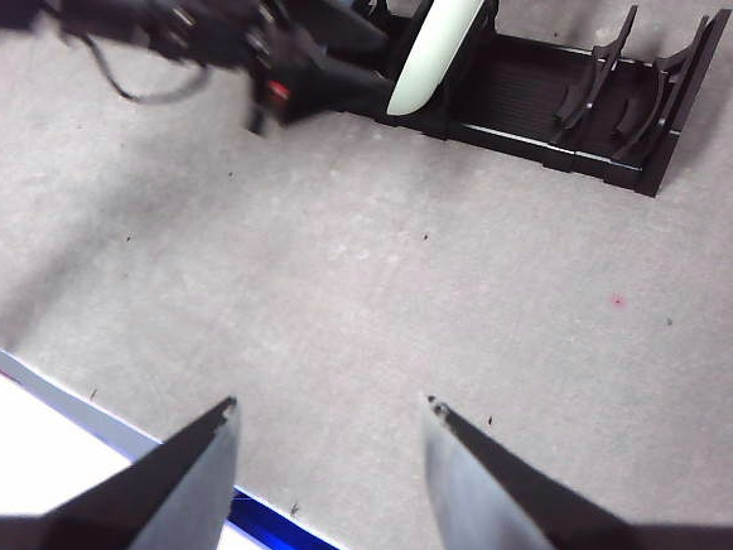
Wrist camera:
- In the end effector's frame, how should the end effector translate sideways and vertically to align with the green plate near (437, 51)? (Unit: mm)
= right by 67 and up by 91
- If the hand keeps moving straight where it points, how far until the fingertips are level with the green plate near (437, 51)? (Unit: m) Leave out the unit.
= 0.327
